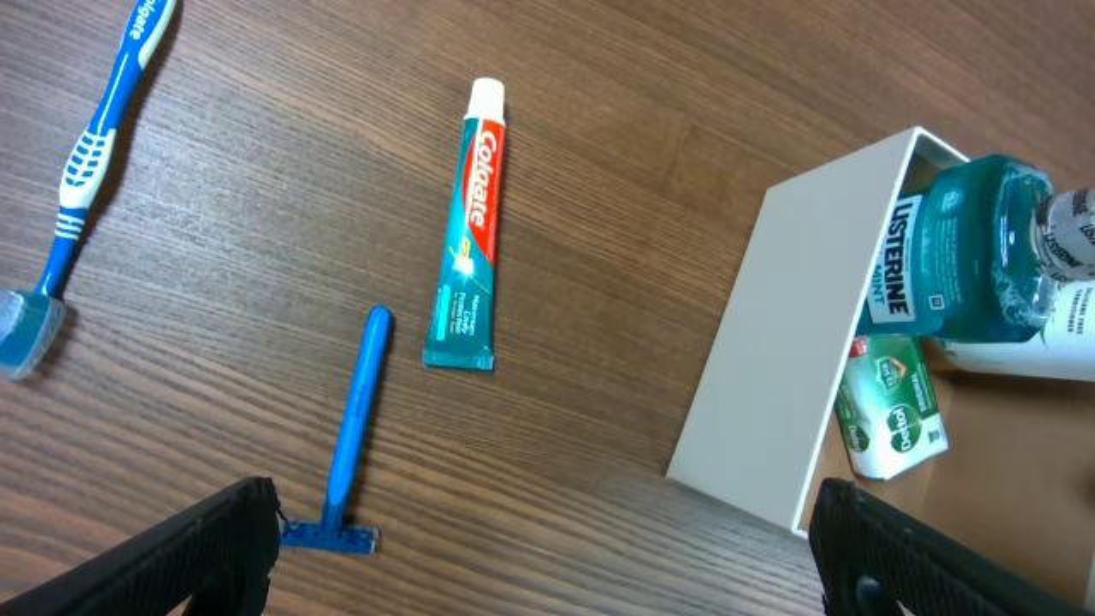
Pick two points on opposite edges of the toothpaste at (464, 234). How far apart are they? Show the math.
True size ~ 13.5 cm
Opposite edges: (458, 367), (471, 95)
Size in pixels = sqrt((471 - 458)**2 + (367 - 95)**2) = 272 px
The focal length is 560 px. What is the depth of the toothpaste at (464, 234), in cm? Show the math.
Distance = focal length * true size / size in pixels = 560 * 13.5 / 272 = 27.8 cm
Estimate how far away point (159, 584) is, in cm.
6.7
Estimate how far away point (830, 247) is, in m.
0.256
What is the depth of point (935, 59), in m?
0.391
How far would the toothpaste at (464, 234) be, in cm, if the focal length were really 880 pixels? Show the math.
Distance = focal length * true size / size in pixels = 880 * 13.5 / 272 = 43.7 cm
